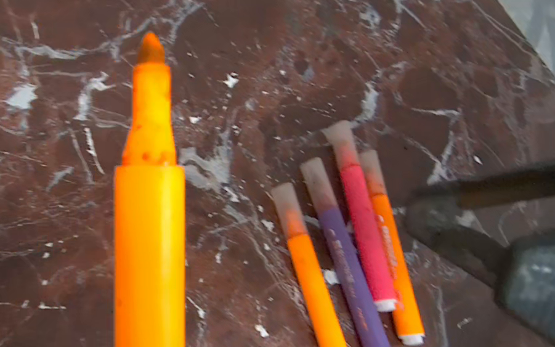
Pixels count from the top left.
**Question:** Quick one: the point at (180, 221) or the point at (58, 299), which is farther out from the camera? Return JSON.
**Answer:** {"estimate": "point at (58, 299)"}

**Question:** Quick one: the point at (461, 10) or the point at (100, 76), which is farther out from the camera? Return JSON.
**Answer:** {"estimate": "point at (461, 10)"}

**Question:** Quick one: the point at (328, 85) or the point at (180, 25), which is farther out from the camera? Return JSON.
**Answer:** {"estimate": "point at (328, 85)"}

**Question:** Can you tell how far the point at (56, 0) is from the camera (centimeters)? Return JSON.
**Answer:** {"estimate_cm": 28}

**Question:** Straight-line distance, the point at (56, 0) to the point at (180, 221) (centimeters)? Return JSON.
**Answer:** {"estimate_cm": 27}

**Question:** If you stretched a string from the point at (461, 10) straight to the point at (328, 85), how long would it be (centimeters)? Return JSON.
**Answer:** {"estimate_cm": 24}

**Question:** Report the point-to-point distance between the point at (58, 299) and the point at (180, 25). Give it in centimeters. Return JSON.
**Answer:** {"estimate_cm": 22}

